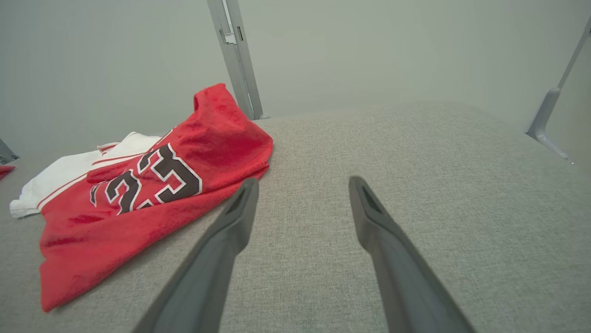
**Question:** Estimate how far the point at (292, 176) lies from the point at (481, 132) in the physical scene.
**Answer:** 0.284 meters

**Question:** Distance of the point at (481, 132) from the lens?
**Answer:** 0.321 meters

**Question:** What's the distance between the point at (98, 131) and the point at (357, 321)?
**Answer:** 0.936 meters

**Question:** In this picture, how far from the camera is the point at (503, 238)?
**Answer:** 0.190 meters

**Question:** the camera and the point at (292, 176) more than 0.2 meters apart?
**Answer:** yes

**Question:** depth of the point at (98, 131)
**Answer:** 0.738 meters

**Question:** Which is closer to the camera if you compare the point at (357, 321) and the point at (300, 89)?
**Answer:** the point at (357, 321)

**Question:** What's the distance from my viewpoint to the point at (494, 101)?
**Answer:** 0.708 meters

